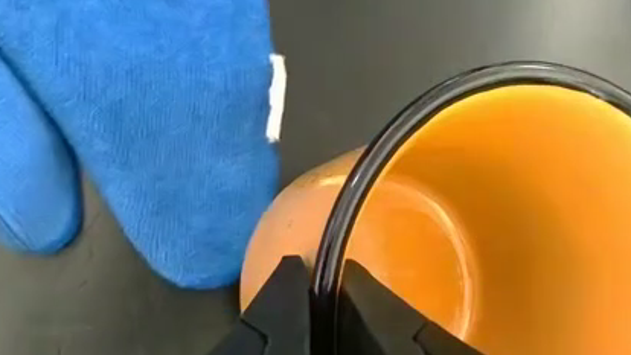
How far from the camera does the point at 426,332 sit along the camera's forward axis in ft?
0.233

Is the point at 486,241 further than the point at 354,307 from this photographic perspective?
Yes

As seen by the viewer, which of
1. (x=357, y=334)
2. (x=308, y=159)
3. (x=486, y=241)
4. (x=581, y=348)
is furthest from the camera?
(x=308, y=159)

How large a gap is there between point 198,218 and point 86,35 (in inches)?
2.94

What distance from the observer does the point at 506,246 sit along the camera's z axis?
14.6 centimetres

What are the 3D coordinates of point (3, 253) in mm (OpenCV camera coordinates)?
(-111, 27, 165)

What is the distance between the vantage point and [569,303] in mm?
132

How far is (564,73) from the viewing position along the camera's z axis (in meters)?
0.108

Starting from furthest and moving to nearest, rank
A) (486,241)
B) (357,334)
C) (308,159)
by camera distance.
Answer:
1. (308,159)
2. (486,241)
3. (357,334)

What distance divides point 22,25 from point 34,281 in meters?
0.088

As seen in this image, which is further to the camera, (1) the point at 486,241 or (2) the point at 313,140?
(2) the point at 313,140

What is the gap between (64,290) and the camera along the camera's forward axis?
6.70 inches

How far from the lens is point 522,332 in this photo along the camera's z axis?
13.9cm

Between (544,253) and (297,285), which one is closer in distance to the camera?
(297,285)

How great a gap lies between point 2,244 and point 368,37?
174 mm

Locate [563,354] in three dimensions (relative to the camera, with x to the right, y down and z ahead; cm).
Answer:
(6.3, 4.5, 12.9)

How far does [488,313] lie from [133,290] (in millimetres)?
123

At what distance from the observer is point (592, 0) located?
0.926ft

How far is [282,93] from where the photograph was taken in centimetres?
21.0

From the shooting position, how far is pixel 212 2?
0.198 meters

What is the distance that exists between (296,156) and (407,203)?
0.070m

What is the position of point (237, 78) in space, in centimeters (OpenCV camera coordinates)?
(-3.1, -3.9, 19.3)
